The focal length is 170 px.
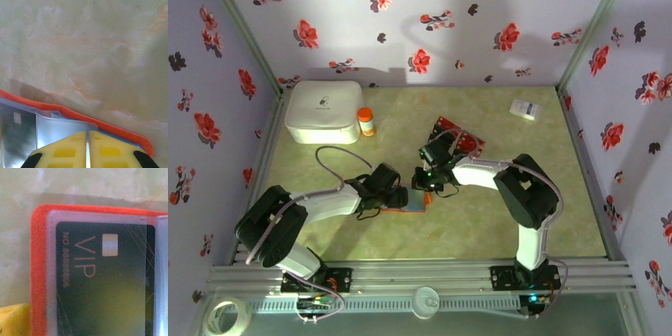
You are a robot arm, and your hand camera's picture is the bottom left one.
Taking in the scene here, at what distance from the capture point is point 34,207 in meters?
0.093

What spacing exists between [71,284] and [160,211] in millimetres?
71

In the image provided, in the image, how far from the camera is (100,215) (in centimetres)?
8.2

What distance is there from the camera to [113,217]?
0.272 ft

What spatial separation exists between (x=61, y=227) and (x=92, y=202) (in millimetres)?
31

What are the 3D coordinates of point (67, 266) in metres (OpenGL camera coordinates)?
(-0.007, -0.006, -0.079)

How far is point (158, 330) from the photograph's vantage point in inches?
3.75

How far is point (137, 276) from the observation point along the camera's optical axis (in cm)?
8.9

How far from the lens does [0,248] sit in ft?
0.304

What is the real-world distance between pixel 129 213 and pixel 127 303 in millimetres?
47

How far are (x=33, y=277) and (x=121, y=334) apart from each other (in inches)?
2.14

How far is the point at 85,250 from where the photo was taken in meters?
0.080

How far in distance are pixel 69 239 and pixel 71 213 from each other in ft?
0.039

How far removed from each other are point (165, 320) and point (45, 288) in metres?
0.069

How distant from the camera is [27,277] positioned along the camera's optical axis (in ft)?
0.314

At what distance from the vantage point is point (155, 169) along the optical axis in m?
0.101

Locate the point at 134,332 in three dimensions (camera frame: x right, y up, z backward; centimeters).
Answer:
(2.7, -4.4, -9.2)

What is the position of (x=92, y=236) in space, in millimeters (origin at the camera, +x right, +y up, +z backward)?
(4, 7, -80)
